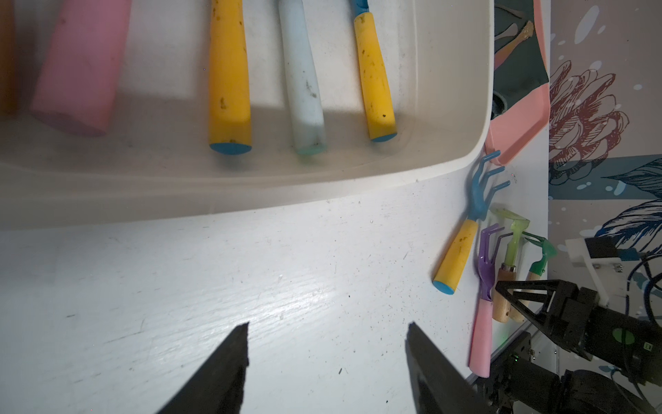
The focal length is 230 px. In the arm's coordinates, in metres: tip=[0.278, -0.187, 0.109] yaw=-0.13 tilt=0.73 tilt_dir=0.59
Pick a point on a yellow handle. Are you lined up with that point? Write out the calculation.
Yellow handle: at (449, 273)
Spot straight below the gripper: (255, 273)
Gap right in the picture: about 0.229 m
Gap up in the picture: about -0.034 m
Picture right, in the arm's axes = (cos(yaw), sin(yaw)) = (cos(-0.13), sin(-0.13)) = (0.992, -0.130)
Picture up, in the arm's axes = (-sin(yaw), cos(yaw)) = (0.130, 0.992)
Move = gap right * picture right + gap up * picture up = 0.229 * (0.992, -0.130) + (-0.034) * (0.130, 0.992) = (0.223, -0.063) m
New position = tip + move = (0.278, -0.187) + (0.223, -0.063) = (0.501, -0.250) m
Distance to move = sqrt(0.223^2 + (-0.063)^2) = 0.232 m
Lined up (within 0.02 m)? 0.232 >= 0.02, so no
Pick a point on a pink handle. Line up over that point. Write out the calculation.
Pink handle: at (481, 341)
Spot straight below the gripper: (255, 273)
Gap right in the picture: about 0.329 m
Gap up in the picture: about -0.146 m
Picture right, in the arm's axes = (cos(yaw), sin(yaw)) = (cos(-0.13), sin(-0.13)) = (0.992, -0.130)
Picture up, in the arm's axes = (-sin(yaw), cos(yaw)) = (0.130, 0.992)
Move = gap right * picture right + gap up * picture up = 0.329 * (0.992, -0.130) + (-0.146) * (0.130, 0.992) = (0.307, -0.188) m
New position = tip + move = (0.278, -0.187) + (0.307, -0.188) = (0.585, -0.375) m
Distance to move = sqrt(0.307^2 + (-0.188)^2) = 0.360 m
Lined up already (within 0.02 m)? 0.360 >= 0.02, so no
